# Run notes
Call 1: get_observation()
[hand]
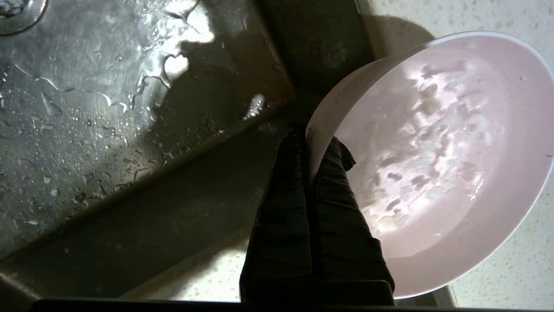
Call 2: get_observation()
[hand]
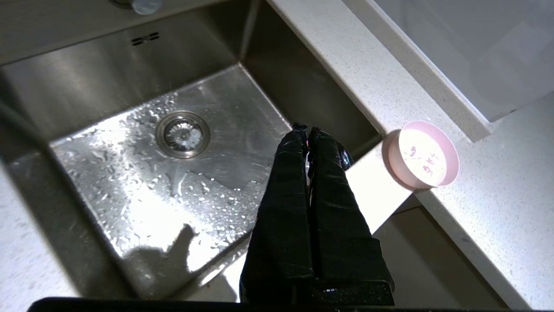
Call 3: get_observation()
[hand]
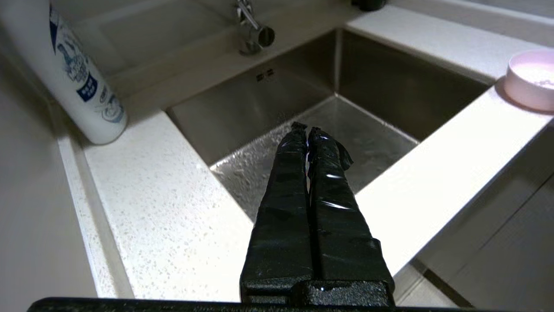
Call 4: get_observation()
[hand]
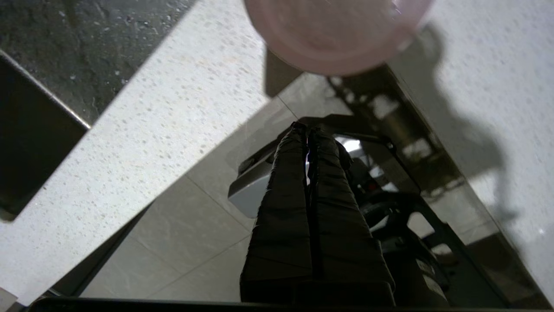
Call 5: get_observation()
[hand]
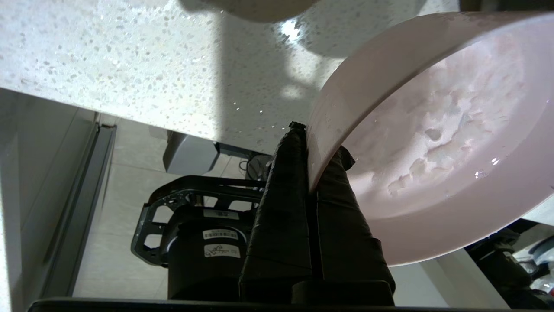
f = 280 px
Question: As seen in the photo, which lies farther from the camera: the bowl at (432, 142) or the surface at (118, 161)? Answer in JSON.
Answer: {"answer": "surface at (118, 161)"}

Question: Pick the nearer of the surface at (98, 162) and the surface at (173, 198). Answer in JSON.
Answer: {"answer": "surface at (173, 198)"}

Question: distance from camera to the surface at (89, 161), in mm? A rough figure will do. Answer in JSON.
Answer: {"answer_mm": 1059}

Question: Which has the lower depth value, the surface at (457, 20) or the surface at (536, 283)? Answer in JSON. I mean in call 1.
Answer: {"answer": "surface at (457, 20)"}

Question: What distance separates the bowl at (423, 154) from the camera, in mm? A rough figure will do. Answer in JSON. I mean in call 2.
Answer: {"answer_mm": 504}

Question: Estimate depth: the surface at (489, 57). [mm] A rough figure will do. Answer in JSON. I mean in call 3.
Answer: {"answer_mm": 532}

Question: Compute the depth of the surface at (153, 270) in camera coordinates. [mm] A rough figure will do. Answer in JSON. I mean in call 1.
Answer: {"answer_mm": 396}

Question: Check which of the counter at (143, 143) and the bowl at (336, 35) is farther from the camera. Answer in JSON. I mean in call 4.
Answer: {"answer": "counter"}

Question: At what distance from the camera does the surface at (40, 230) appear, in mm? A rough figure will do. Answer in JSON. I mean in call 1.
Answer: {"answer_mm": 367}

